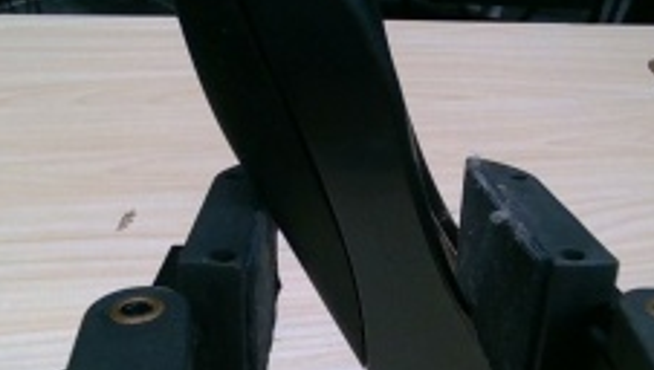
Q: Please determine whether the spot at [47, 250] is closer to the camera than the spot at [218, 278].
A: No.
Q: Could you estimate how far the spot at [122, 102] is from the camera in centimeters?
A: Approximately 39.5 centimeters.
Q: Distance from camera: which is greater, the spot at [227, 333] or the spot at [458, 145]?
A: The spot at [458, 145].
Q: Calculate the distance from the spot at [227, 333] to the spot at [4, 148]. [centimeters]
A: Approximately 32.1 centimeters.
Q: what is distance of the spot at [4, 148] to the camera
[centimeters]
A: Approximately 35.0 centimeters.
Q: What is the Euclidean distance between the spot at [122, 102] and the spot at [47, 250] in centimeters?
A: Approximately 12.6 centimeters.
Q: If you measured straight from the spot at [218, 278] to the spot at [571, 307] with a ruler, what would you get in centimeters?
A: Approximately 4.4 centimeters.
